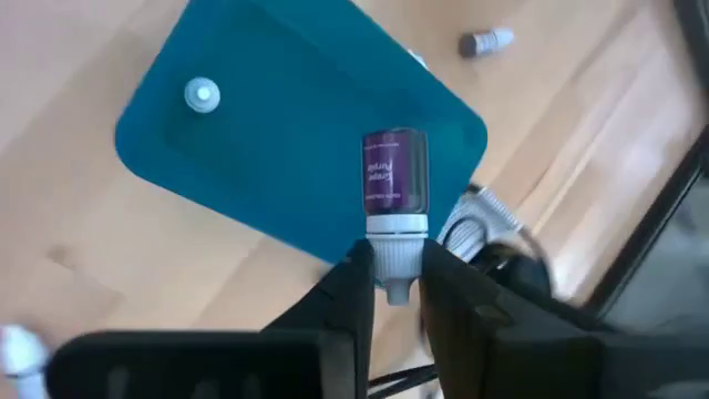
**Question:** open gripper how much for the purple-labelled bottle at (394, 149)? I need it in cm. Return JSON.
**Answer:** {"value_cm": 1.6}

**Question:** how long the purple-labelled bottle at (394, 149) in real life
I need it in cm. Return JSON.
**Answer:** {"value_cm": 4.8}

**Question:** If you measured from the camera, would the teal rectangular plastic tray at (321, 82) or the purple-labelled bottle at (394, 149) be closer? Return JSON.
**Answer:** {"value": "purple-labelled bottle"}

